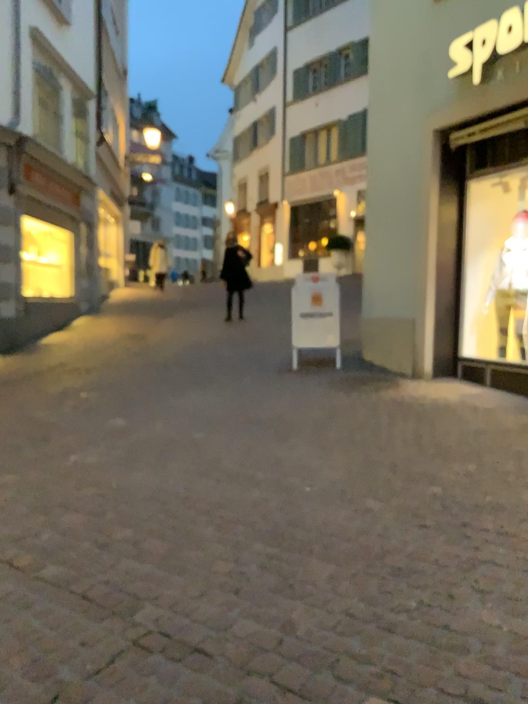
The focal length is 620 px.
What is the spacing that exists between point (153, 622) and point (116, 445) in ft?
7.55

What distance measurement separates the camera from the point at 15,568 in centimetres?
274

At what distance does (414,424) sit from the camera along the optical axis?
4555 mm

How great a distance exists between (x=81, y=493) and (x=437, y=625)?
219 cm

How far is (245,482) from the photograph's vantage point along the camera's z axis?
358 centimetres

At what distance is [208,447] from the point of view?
4249 millimetres

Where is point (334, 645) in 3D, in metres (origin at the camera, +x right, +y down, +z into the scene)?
(0.23, 0.96, 2.03)

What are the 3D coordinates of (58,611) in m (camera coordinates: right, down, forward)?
(-0.78, 0.98, 2.36)

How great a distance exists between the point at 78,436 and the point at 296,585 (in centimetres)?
270

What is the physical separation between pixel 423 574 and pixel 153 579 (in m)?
1.08

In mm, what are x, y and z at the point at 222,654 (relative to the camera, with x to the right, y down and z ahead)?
(-136, 987, 2039)

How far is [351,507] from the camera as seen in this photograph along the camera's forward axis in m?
3.12

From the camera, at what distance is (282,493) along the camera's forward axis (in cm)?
337

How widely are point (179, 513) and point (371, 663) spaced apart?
1.48m

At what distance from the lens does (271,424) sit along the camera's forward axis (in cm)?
466

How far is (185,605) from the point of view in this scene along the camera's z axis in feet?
7.65

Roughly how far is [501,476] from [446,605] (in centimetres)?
140

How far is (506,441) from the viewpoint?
13.2ft
